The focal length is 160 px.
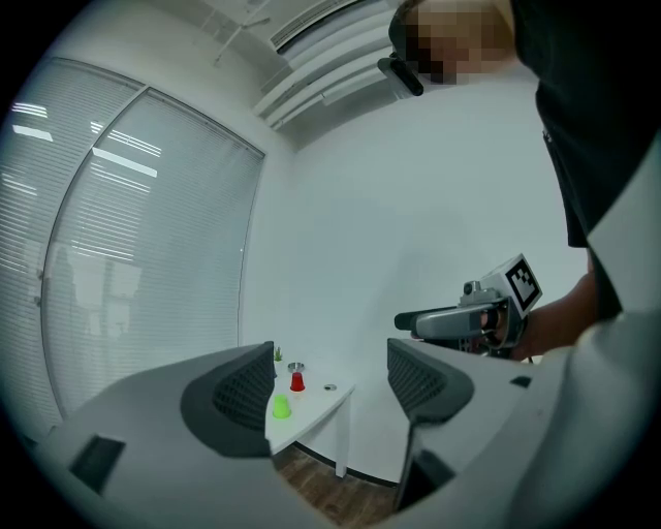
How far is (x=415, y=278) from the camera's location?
63.8 cm

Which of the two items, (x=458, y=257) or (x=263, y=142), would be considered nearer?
(x=458, y=257)

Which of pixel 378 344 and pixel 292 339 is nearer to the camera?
pixel 378 344

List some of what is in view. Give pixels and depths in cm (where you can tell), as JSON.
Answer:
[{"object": "green cup", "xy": [280, 407]}, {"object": "red cup", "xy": [297, 381], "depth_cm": 61.8}]

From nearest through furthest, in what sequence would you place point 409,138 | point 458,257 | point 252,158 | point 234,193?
point 458,257 < point 409,138 < point 234,193 < point 252,158

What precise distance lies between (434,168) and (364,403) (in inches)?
49.96

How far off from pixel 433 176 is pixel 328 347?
107.8 cm

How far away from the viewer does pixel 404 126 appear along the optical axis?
792 millimetres

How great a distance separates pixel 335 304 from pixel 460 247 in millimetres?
669

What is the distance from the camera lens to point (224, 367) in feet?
0.165

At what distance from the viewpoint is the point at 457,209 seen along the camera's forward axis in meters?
0.579

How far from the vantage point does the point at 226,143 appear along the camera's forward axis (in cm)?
84.6

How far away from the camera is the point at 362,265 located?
0.797 m

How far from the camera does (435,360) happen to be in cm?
5.1

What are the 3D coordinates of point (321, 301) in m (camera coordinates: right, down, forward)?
(-0.052, 0.218, 0.891)

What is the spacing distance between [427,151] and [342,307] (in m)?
1.009

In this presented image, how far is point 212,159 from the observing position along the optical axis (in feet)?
2.517

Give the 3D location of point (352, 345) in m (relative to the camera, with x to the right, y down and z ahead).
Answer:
(0.112, 0.416, 0.734)
